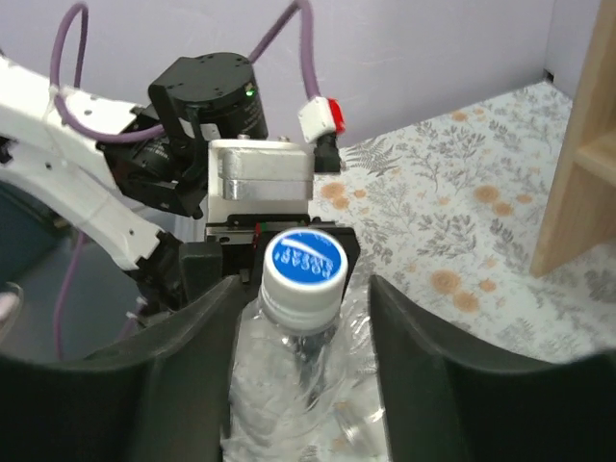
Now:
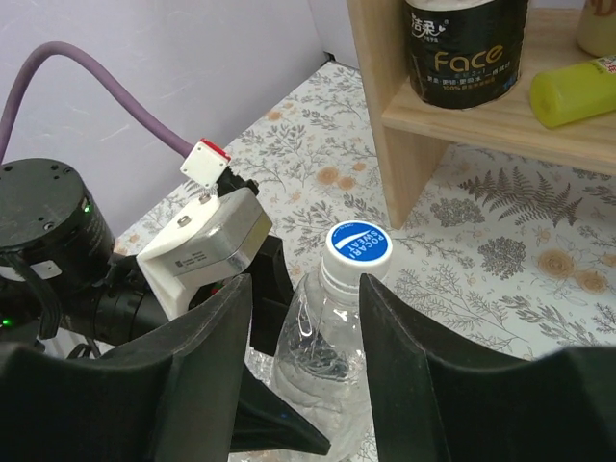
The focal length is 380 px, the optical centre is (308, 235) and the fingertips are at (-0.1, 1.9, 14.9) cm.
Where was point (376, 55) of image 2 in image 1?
[605, 84]
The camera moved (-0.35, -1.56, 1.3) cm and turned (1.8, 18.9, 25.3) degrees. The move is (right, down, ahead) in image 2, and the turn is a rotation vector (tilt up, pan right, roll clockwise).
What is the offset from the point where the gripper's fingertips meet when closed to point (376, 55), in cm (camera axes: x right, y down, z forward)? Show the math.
Same point in image 1: (605, 84)
Lens distortion: small
With the camera's turn undone = (605, 84) rotated by (-1.8, -18.9, -25.3) degrees = (369, 47)
Parallax in y = 47 - 55 = -8 px, too small to triangulate
Estimated depth ≈ 33.9 cm
Right of the camera ≈ 6.2 cm
Down from the camera ≈ -16.2 cm
Offset = (right, down, depth) - fingertips = (6.2, -16.2, 33.9) - (-0.1, 1.9, 14.9) = (6.3, -18.1, 19.0) cm
Would the fingertips close on that exact spot? no
